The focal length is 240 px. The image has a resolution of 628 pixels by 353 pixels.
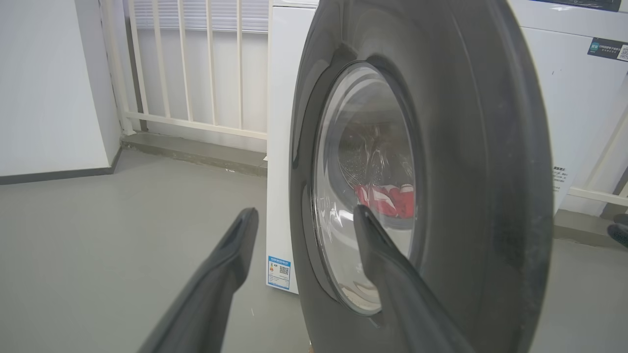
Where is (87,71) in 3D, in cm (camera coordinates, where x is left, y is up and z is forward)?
(110.1, 48.2, 109.8)

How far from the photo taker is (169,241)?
0.84 m

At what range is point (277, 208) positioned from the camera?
571 millimetres

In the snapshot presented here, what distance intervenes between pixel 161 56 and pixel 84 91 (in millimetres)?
413

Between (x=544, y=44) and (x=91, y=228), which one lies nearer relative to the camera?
(x=544, y=44)

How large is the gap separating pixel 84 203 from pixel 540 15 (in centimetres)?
156.5

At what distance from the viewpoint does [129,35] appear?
1279 millimetres

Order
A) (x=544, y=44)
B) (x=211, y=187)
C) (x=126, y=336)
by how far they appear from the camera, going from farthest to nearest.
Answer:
(x=211, y=187) → (x=126, y=336) → (x=544, y=44)

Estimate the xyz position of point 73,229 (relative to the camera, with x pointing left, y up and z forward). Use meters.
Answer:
(0.901, -0.219, 0.849)

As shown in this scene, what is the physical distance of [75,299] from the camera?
59.2cm

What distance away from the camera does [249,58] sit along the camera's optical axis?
1.18 meters

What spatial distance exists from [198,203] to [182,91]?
0.71m

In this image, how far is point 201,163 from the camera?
147.5 centimetres

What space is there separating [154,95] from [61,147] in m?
0.54

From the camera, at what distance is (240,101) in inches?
50.65

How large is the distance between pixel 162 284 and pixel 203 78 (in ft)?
3.45

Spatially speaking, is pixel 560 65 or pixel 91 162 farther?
pixel 91 162

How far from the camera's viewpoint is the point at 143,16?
3.991 feet

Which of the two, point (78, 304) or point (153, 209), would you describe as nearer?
point (78, 304)

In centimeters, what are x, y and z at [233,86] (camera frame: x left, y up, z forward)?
(43.0, 45.2, 127.2)

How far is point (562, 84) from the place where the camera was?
35.5 centimetres

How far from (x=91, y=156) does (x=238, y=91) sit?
0.87 meters

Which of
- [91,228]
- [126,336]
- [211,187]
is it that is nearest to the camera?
[126,336]
